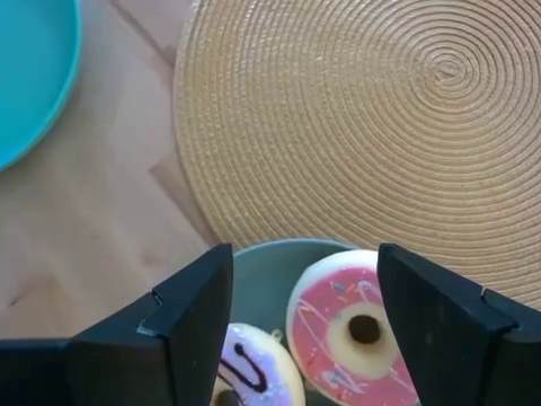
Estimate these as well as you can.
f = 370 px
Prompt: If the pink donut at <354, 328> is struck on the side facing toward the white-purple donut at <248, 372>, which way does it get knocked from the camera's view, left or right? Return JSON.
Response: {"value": "right"}

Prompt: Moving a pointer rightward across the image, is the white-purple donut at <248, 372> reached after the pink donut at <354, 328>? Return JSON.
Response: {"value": "no"}

